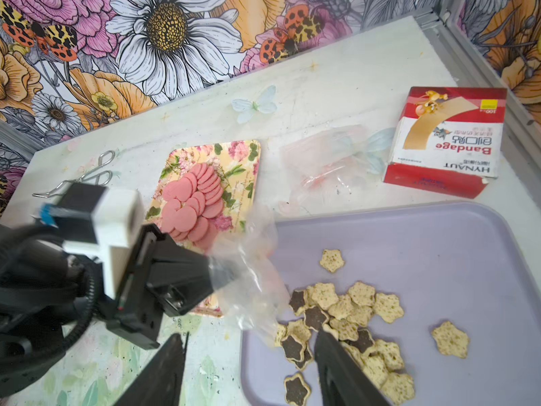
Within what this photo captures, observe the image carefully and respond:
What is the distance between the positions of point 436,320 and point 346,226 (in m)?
0.133

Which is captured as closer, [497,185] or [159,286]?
[159,286]

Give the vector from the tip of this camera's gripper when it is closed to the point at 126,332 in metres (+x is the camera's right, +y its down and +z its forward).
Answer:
(-0.111, 0.045, 0.080)

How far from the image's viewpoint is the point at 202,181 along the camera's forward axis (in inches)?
15.94

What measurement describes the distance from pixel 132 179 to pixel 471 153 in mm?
588

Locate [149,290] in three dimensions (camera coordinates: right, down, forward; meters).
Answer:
(-0.103, 0.069, 0.182)

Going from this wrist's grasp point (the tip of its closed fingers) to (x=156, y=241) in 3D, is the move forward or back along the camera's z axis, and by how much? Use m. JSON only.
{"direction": "forward", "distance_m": 0.127}

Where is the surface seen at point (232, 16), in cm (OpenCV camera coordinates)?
(-8.6, -37.9, 50.7)

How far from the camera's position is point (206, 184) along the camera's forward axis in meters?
0.398

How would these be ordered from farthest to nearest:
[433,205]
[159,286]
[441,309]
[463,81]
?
[463,81] > [433,205] > [441,309] > [159,286]

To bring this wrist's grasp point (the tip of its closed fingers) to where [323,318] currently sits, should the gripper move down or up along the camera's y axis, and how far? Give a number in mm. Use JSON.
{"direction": "down", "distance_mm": 75}

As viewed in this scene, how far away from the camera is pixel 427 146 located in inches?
12.36

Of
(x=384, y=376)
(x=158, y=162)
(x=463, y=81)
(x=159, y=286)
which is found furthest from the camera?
(x=158, y=162)

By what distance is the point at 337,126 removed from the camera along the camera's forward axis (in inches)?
16.50

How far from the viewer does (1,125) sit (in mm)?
632

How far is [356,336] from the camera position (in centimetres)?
25.7

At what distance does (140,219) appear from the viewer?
159 millimetres

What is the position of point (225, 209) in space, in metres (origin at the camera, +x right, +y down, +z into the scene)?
(-0.079, 0.012, 0.387)

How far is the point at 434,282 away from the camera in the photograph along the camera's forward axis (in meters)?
0.275

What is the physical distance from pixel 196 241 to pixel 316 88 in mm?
365

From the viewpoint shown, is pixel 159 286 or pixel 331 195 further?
pixel 331 195

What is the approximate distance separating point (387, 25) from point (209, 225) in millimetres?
531

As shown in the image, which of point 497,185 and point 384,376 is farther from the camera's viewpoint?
point 497,185

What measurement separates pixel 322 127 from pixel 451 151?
0.626 feet

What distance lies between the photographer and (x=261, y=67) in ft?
1.907

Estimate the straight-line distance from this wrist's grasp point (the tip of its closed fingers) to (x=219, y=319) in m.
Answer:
0.245

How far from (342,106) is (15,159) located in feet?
3.197
